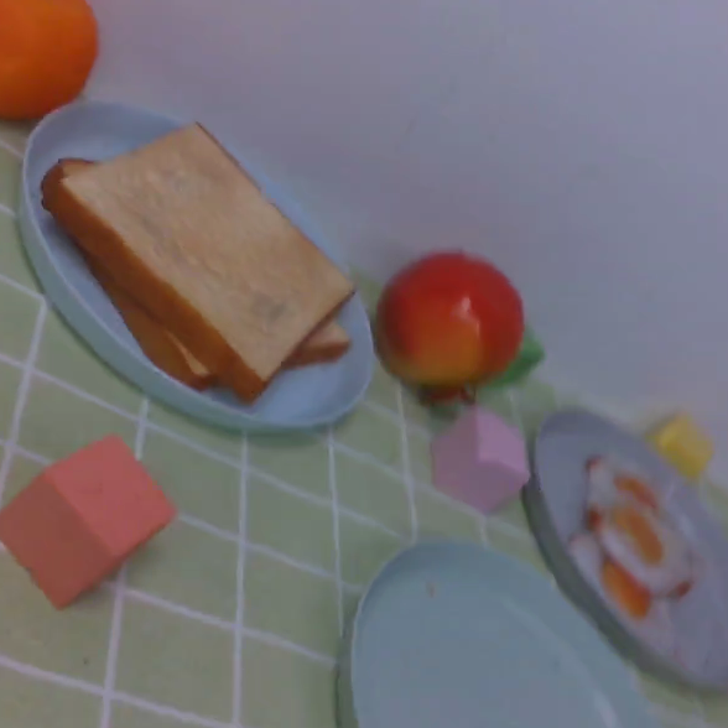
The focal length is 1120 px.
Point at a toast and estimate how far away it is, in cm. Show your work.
Position in the image: (169, 218)
Edge pixels: (109, 160), (293, 352)
Size in pixels = sqrt((293 - 109)^2 + (352 - 160)^2) = 266 px
Real size ≈ 11.2 cm
Distance = focal length * real size / size in pixels = 1120 * 11.2 / 266 = 47.2 cm
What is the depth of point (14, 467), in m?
0.379
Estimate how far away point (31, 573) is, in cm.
35.6
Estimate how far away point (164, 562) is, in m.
0.399
